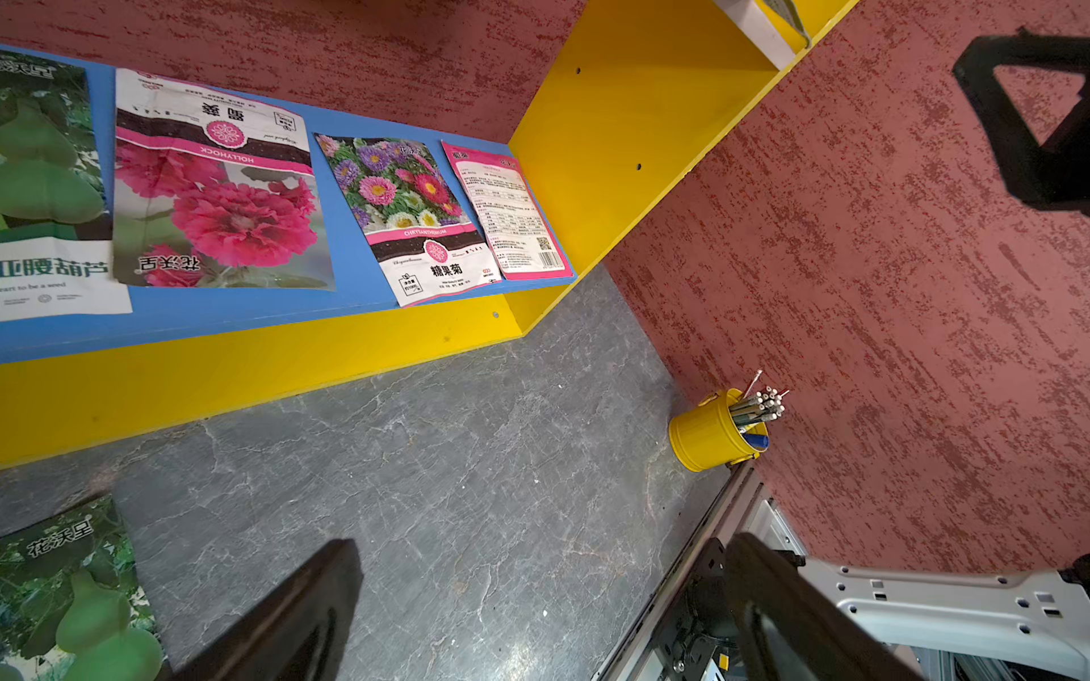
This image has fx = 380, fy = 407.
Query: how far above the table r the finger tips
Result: Around 31.1 cm.
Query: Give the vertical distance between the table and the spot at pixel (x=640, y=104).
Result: Around 30.1 cm.
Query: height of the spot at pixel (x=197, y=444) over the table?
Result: Around 0.0 cm.
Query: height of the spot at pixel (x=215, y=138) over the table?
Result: Around 14.4 cm.
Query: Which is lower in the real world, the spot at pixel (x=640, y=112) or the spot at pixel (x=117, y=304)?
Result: The spot at pixel (x=117, y=304).
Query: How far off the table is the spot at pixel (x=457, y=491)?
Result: Around 0.0 cm.
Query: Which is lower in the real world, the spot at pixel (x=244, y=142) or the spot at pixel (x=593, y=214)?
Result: The spot at pixel (x=244, y=142).
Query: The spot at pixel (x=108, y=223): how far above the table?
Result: Around 14.4 cm.
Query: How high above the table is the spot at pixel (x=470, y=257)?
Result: Around 14.4 cm.
